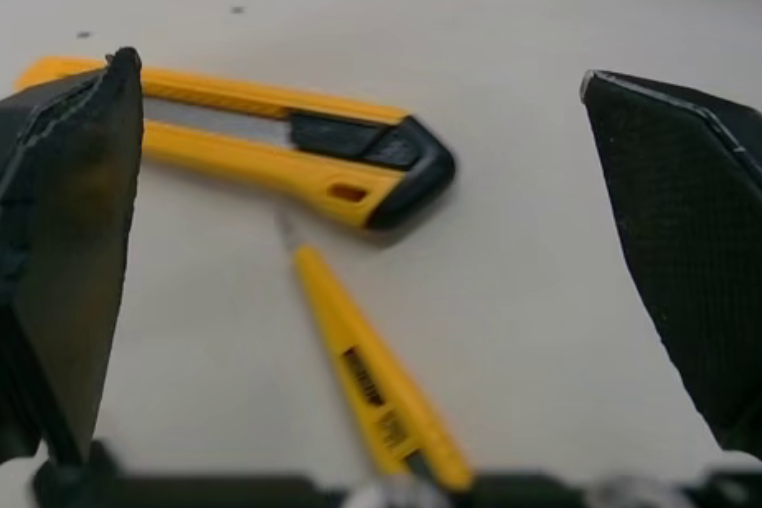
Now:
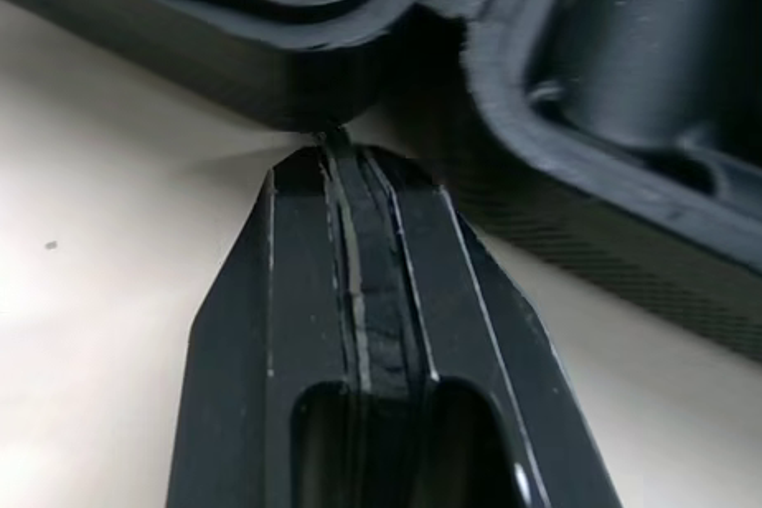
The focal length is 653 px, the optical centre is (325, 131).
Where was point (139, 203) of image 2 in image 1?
out of view
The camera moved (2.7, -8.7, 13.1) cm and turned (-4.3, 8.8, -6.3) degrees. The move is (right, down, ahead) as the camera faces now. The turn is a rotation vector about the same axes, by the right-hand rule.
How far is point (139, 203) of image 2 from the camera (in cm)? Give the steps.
In image 1: out of view, so can't triangulate
Depth by eye ≈ 10.0 cm
